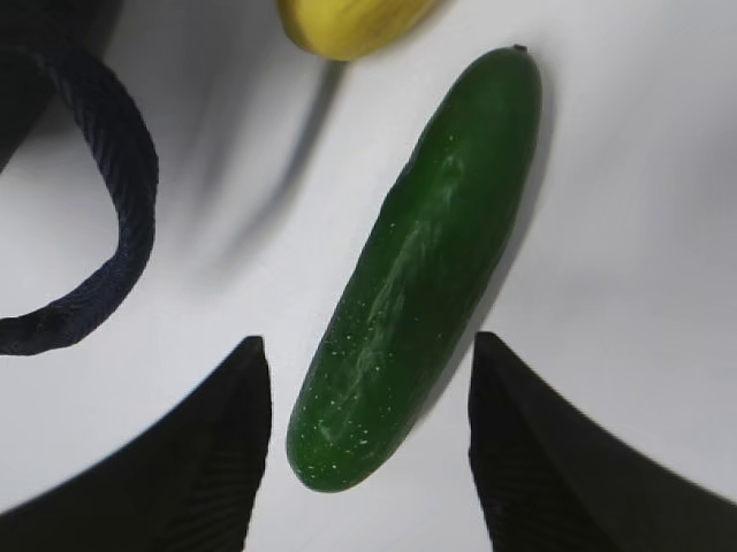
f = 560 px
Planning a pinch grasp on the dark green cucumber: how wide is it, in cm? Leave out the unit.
4.3
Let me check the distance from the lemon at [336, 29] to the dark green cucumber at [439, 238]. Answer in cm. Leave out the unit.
7.4
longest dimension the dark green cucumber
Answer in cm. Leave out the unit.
17.3
